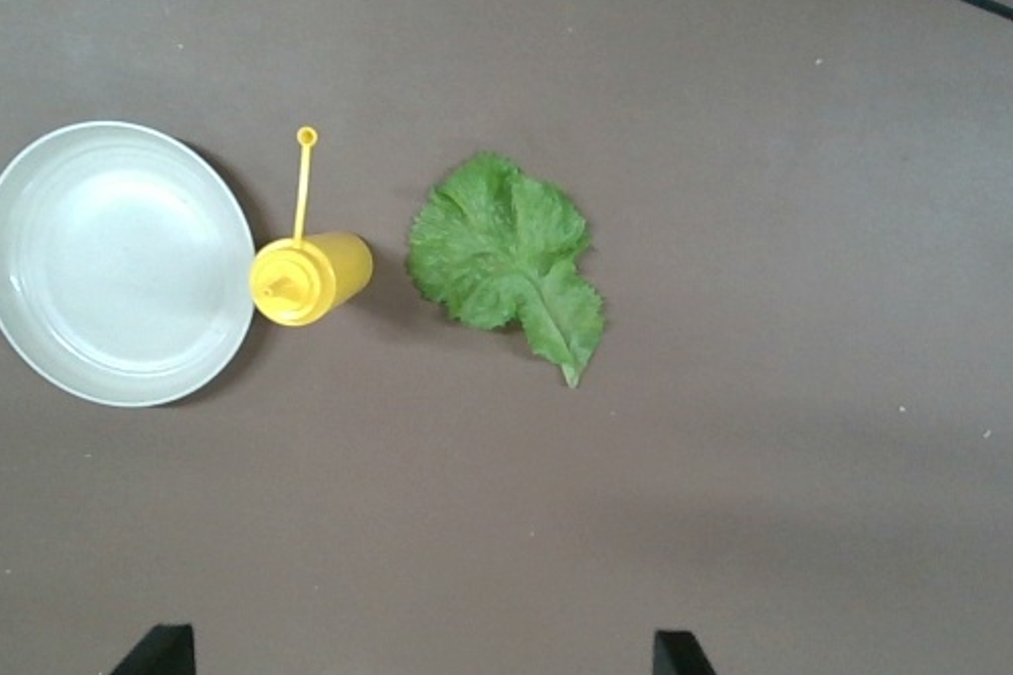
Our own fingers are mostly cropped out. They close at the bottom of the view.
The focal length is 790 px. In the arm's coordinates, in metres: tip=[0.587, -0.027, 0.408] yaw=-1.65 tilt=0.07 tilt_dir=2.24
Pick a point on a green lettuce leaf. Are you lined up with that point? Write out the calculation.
Green lettuce leaf: pixel (498, 237)
Spot straight below the gripper: (491, 352)
Offset right in the image ≈ 0.005 m
Offset up in the image ≈ 0.083 m
Image right, in the arm's axes = (cos(yaw), sin(yaw)) = (cos(-1.65), sin(-1.65)) = (-0.079, -0.997)
Image up, in the arm's axes = (-sin(yaw), cos(yaw)) = (0.997, -0.079)
Move = offset right * image right + offset up * image up = 0.005 * (-0.079, -0.997) + 0.083 * (0.997, -0.079) = (0.082, -0.012) m
New position = tip + move = (0.587, -0.027) + (0.082, -0.012) = (0.669, -0.039) m
Length of the move = sqrt(0.082^2 + (-0.012)^2) = 0.083 m
Lined up (within 0.02 m)? 0.083 >= 0.02, so no
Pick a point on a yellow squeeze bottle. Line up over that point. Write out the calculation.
Yellow squeeze bottle: pixel (304, 277)
Spot straight below the gripper: (491, 352)
Offset right in the image ≈ -0.092 m
Offset up in the image ≈ 0.064 m
Image right, in the arm's axes = (cos(yaw), sin(yaw)) = (cos(-1.65), sin(-1.65)) = (-0.079, -0.997)
Image up, in the arm's axes = (-sin(yaw), cos(yaw)) = (0.997, -0.079)
Move = offset right * image right + offset up * image up = -0.092 * (-0.079, -0.997) + 0.064 * (0.997, -0.079) = (0.071, 0.087) m
New position = tip + move = (0.587, -0.027) + (0.071, 0.087) = (0.658, 0.060) m
Length of the move = sqrt(0.071^2 + 0.087^2) = 0.112 m
Lined up before the move (within 0.02 m)? 0.112 >= 0.02, so no
